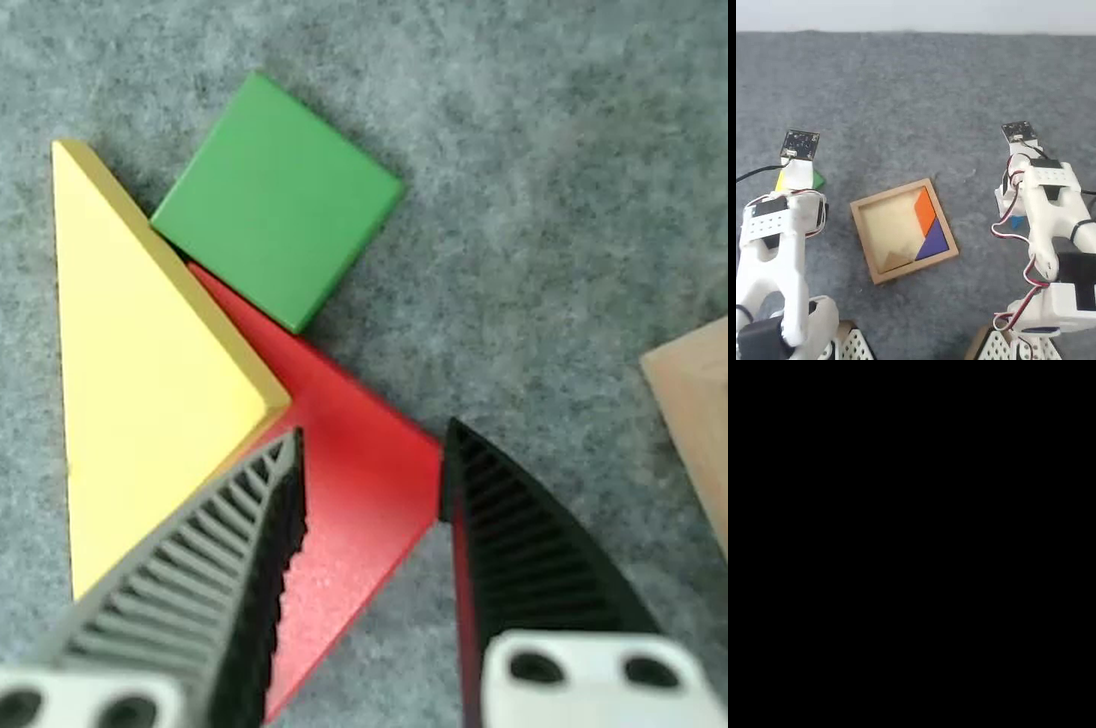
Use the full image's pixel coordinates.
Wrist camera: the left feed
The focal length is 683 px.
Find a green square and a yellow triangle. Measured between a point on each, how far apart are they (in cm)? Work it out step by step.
Green square: pixel (279, 199), depth ≈ 12.8 cm
Yellow triangle: pixel (143, 372), depth ≈ 12.8 cm
Difference across the image ≈ 4.1 cm
Depth difference = 12.8 − 12.8 = 0.0 cm
Total distance = √(difference across the image² + depth difference²) = √(4.1² + 0.0²) = 4.1 cm
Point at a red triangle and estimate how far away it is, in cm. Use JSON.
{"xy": [349, 502], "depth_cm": 13.3}
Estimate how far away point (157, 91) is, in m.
0.14
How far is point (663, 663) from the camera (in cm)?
7.5
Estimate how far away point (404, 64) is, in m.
0.13
